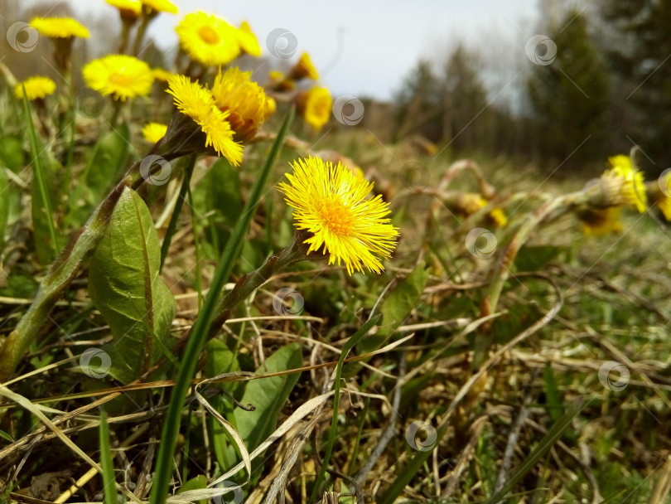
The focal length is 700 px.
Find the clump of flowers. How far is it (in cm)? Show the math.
Position in the image: (340, 215)
Endpoints: (292, 165), (383, 268)
Apparent span = sqrt((383 - 292)^2 + (268 - 165)^2) = 137 px
True span: about 3.2 cm
Distance = focal length * true span / apparent span = 700 * 3.2 / 137 = 16.4 cm
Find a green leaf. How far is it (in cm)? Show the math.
Position in the image: (132, 289)
Endpoints: (127, 188), (135, 377)
Apparent span = sqrt((135 - 127)^2 + (377 - 188)^2) = 189 px
True span: about 4.6 cm
Distance = focal length * true span / apparent span = 700 * 4.6 / 189 = 17.0 cm
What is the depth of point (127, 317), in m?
0.172
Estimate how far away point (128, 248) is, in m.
0.165
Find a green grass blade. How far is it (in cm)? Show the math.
Position in the image: (40, 174)
Endpoints: (23, 89), (56, 252)
Apparent span = sqrt((56 - 23)^2 + (252 - 89)^2) = 166 px
True span: about 4.8 cm
Distance = focal length * true span / apparent span = 700 * 4.8 / 166 = 20.2 cm
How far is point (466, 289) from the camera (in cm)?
26.1
